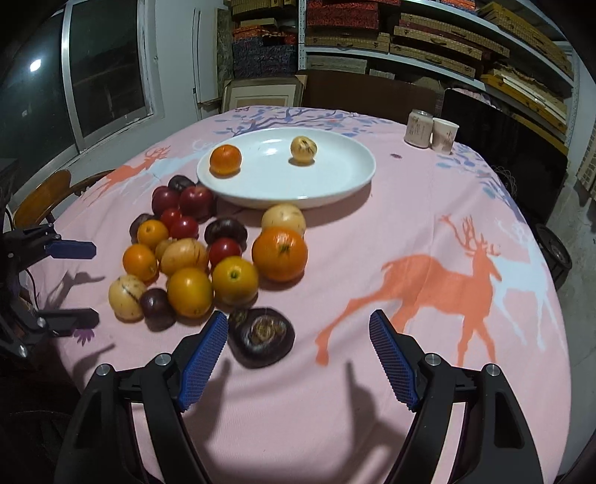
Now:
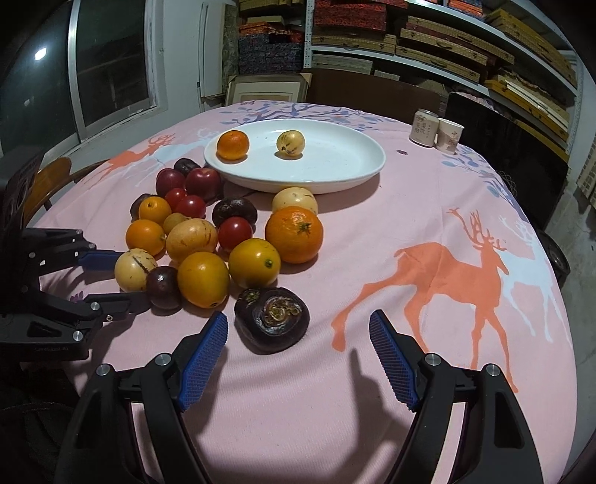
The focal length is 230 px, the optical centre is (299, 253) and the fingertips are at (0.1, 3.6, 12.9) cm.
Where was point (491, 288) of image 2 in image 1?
[482, 297]
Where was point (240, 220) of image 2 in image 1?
[229, 241]
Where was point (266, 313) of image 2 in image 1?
[253, 332]
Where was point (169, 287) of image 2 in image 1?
[160, 305]
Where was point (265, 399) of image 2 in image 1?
[255, 409]
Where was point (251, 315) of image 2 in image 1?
[239, 335]
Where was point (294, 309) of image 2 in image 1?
[280, 327]
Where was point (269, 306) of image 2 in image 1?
[256, 326]
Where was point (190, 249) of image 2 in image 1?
[181, 267]
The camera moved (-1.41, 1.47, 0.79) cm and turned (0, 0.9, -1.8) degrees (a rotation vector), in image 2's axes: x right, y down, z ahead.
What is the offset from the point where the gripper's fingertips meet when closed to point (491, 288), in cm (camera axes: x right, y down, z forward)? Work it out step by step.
In image 1: (482, 297)
Lens distortion: too large to triangulate
Depth ≈ 17.1 cm
Right of the camera ≈ 19.5 cm
Down from the camera ≈ 3.5 cm
Offset = (right, down, depth) - fingertips = (19.5, 3.5, 17.1) - (0.1, 3.6, 12.9) = (19.4, -0.1, 4.2) cm
If I closed now, would that point be between the fingertips? no
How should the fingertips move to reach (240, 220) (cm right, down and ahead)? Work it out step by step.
In image 1: (229, 241)
Lens distortion: small
With the camera's turn undone = (229, 241) rotated by (0, -0.9, 1.8) degrees = (225, 239)
Disparity in y = 239 - 220 = 19 px
Pixels from centre = 239 - 253 = -14 px
Depth = (focal length · move down - pixels from centre · move ahead) / disparity = (230 · 1.47 - (-14) · 0.79) / 19 = (338.1 - (-11.06)) / 19 = 349.16 / 19 = 18.4 cm
Right of the camera ≈ -4.9 cm
Down from the camera ≈ -2.8 cm
Offset = (right, down, depth) - fingertips = (-4.9, -2.8, 18.4) - (0.1, 3.6, 12.9) = (-5.0, -6.4, 5.5) cm
If I closed now, would that point be between the fingertips? no
